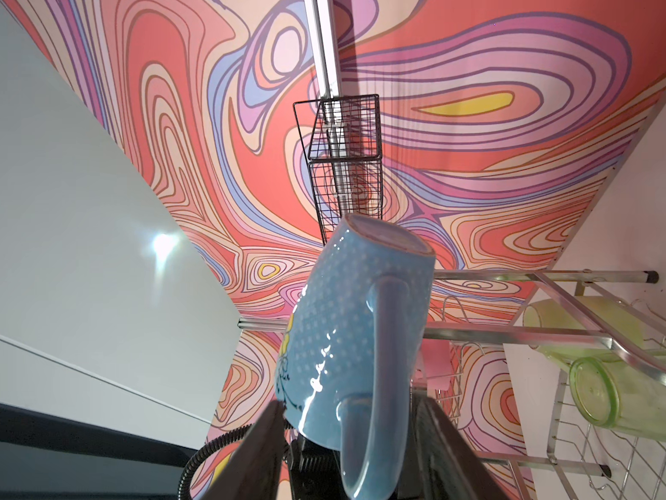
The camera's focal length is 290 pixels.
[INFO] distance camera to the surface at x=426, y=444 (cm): 8
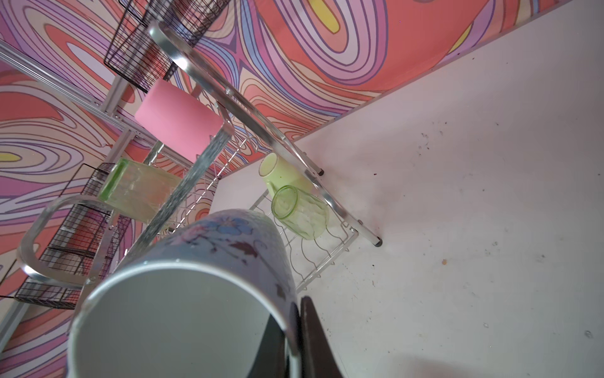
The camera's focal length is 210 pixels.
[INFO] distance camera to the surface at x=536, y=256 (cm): 25
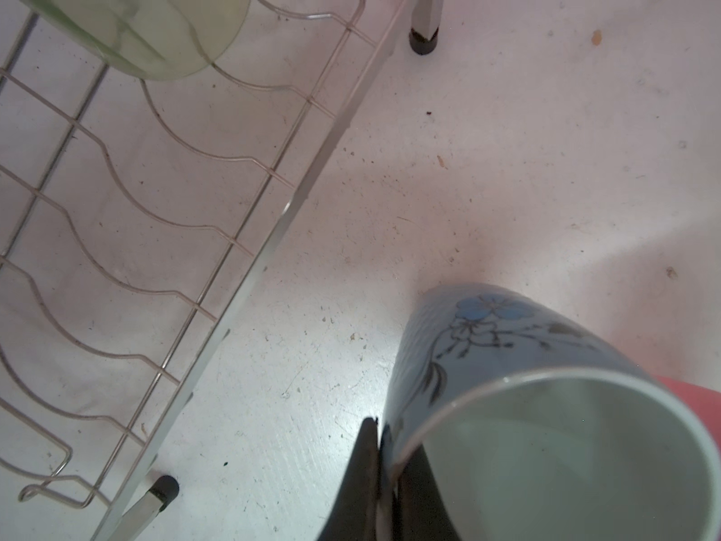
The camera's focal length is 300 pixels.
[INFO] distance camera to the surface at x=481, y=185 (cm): 17
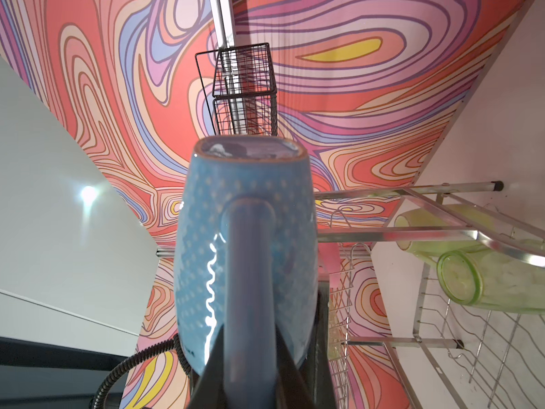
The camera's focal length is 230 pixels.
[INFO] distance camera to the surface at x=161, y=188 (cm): 74
